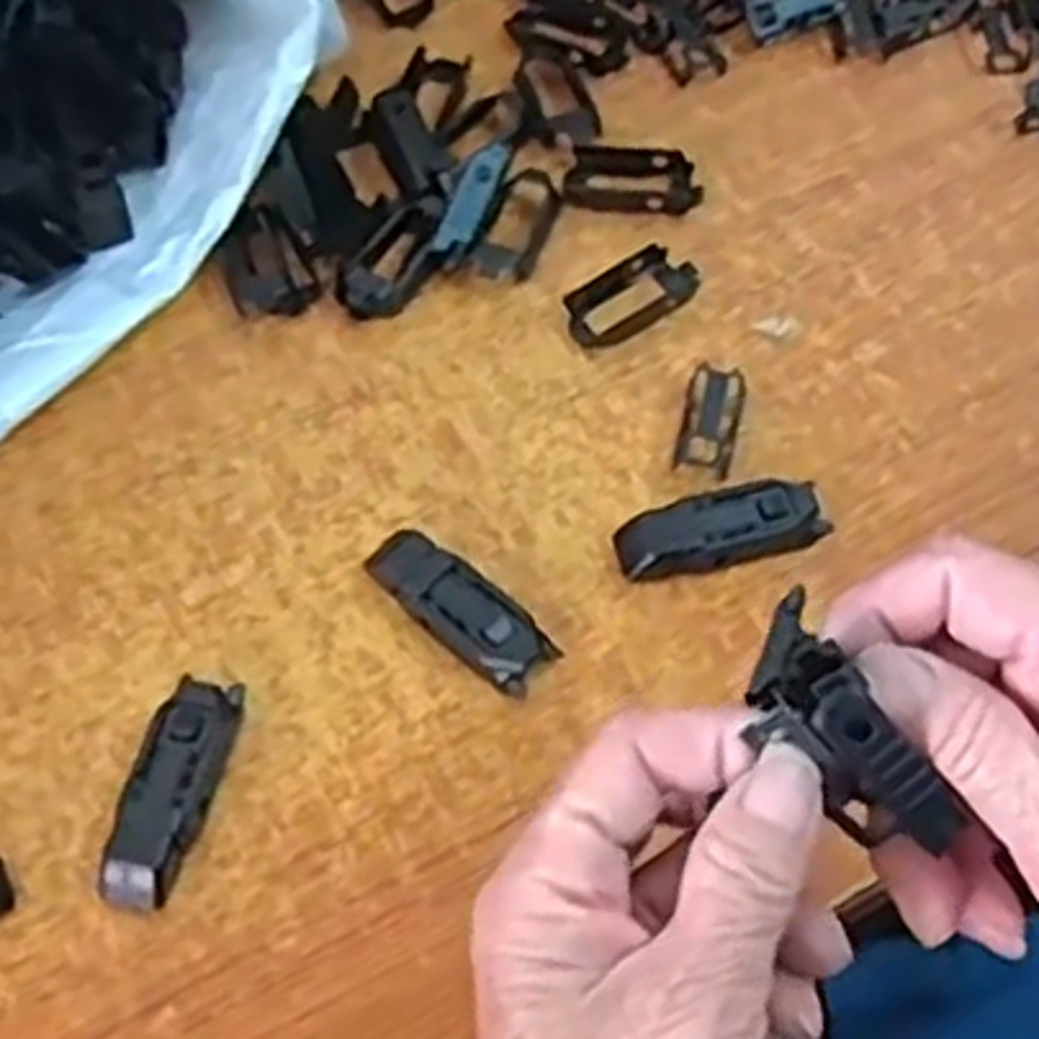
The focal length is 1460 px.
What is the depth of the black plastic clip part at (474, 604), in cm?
45.1
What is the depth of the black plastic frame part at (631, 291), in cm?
51.4
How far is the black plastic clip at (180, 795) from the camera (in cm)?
41.8
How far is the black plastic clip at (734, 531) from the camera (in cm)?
46.4
